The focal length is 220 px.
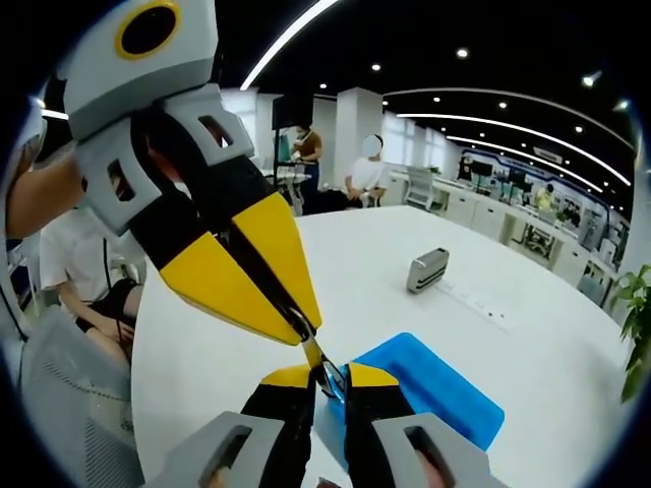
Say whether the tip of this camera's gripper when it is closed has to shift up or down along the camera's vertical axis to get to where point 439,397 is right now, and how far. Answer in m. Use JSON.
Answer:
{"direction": "down", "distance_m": 0.098}

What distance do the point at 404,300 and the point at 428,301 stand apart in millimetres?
51

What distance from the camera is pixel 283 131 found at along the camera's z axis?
163.9 centimetres

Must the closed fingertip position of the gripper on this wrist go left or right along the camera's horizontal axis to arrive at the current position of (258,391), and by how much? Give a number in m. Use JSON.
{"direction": "left", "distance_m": 0.031}

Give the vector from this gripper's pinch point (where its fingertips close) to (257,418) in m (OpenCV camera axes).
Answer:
(-0.026, -0.012, -0.074)

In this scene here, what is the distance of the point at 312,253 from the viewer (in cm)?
52.0

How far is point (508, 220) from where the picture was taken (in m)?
1.765

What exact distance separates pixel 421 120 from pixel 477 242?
5455 millimetres

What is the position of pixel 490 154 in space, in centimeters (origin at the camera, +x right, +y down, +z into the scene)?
(444.0, -286.7, 407.5)

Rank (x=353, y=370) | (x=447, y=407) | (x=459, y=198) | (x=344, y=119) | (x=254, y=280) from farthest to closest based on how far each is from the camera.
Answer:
(x=344, y=119) > (x=459, y=198) > (x=447, y=407) > (x=353, y=370) > (x=254, y=280)

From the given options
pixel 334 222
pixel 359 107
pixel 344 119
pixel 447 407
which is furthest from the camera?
pixel 344 119

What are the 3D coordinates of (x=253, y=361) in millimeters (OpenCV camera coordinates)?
(-96, 132, 244)

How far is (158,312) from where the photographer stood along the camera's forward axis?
28.9 cm

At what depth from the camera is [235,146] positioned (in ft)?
0.233

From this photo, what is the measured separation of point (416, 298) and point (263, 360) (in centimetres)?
28.8

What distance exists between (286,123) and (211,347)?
1840mm

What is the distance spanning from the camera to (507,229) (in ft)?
6.133

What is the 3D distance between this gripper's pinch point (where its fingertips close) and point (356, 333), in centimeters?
18.4

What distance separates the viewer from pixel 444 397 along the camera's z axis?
0.596 feet

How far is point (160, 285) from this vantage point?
0.358 metres

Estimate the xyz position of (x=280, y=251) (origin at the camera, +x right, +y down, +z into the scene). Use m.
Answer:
(-0.015, -0.002, 0.068)

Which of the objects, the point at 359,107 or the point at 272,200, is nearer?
the point at 272,200

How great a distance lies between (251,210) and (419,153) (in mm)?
5947

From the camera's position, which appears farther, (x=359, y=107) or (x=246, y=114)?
(x=246, y=114)

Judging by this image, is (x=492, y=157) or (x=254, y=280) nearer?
(x=254, y=280)

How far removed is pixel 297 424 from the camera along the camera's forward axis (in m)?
0.052

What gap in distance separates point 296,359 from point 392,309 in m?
0.183
